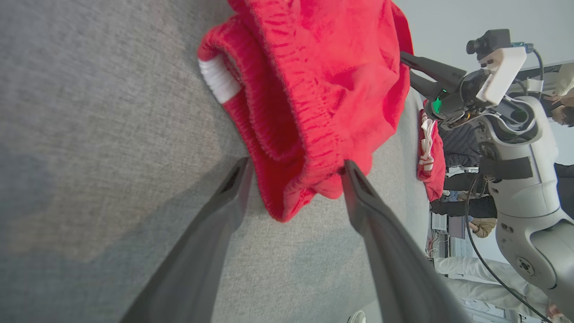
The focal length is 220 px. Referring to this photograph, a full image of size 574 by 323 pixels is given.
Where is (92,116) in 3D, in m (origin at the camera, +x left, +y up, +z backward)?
(0.063, 0.012, -0.069)

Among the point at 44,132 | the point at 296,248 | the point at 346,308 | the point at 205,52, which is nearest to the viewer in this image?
the point at 44,132

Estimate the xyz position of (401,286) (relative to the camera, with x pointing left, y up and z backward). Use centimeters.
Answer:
(-3.1, -3.5, -5.7)

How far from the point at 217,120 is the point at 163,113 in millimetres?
23

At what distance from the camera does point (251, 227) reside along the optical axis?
119mm

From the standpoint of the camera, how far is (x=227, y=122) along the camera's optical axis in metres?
0.10

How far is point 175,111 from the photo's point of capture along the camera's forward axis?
0.287 feet

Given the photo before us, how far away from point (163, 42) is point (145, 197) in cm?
6.0

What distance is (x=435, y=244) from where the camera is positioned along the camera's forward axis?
232.7 cm

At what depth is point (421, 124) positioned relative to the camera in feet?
1.43

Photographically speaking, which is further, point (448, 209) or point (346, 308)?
point (448, 209)

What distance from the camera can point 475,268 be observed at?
157.8 centimetres

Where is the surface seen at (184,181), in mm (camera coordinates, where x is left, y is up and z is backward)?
(43, -11, -92)

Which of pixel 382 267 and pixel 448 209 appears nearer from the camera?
pixel 382 267

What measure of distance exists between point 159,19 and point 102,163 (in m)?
0.06

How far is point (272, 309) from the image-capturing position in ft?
0.46

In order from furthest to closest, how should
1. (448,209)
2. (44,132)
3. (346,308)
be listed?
(448,209) > (346,308) > (44,132)

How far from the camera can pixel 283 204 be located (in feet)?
0.39

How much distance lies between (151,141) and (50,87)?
0.03 meters

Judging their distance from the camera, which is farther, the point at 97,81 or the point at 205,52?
the point at 205,52

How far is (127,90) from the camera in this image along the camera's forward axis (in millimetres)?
75

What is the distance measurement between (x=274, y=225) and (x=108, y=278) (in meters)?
0.08

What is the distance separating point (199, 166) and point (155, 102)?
31mm
